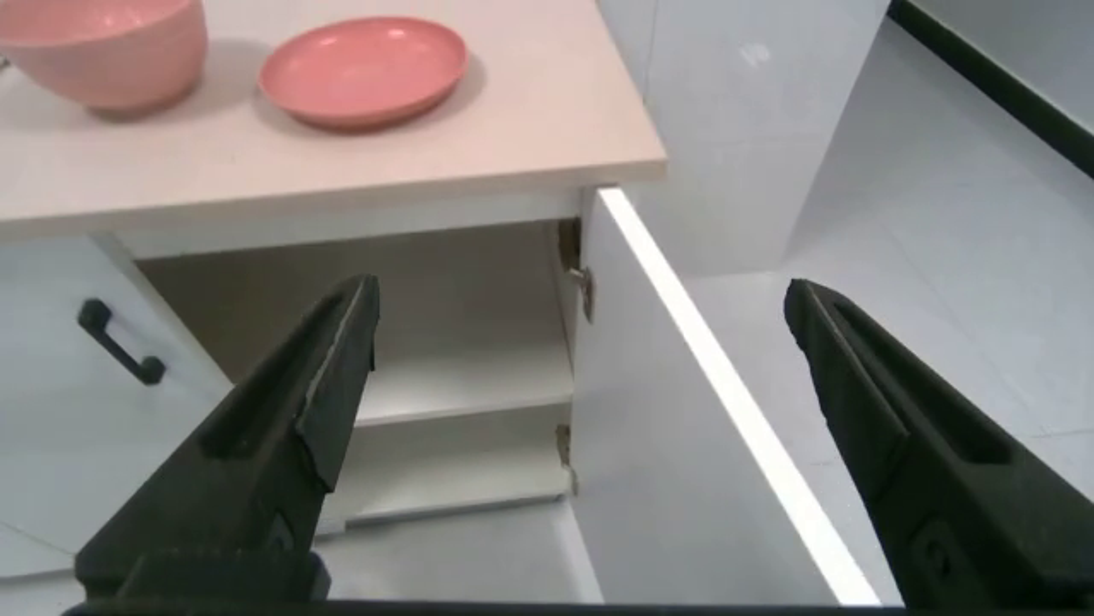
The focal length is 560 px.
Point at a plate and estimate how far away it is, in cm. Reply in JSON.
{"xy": [364, 69], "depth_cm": 48.1}
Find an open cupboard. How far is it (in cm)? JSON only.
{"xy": [428, 358], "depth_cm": 72.9}
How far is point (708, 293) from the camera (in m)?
1.347
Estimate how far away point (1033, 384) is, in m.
1.173
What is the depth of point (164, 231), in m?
0.420
